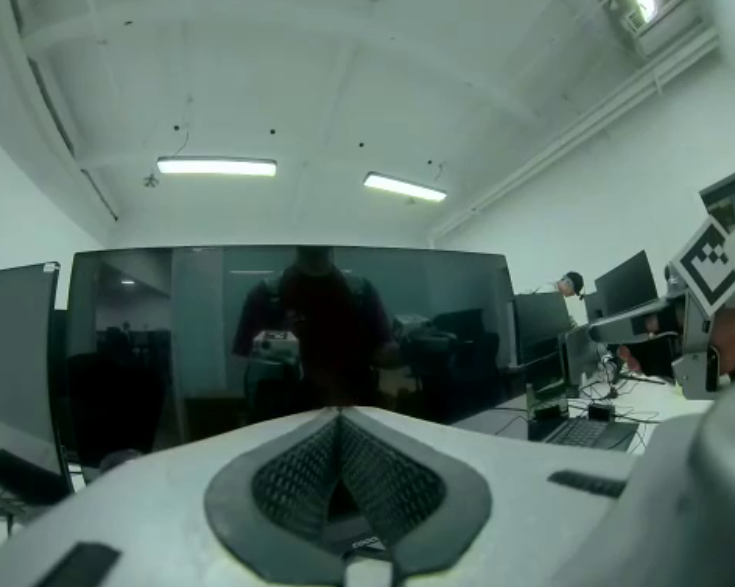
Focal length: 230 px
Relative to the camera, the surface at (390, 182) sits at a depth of 263 cm.
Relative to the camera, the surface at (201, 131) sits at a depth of 192 cm.
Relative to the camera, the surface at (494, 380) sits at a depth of 33 cm.
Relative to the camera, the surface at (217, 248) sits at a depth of 21 cm.
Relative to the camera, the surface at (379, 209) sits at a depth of 399 cm.
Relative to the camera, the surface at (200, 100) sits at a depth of 159 cm.
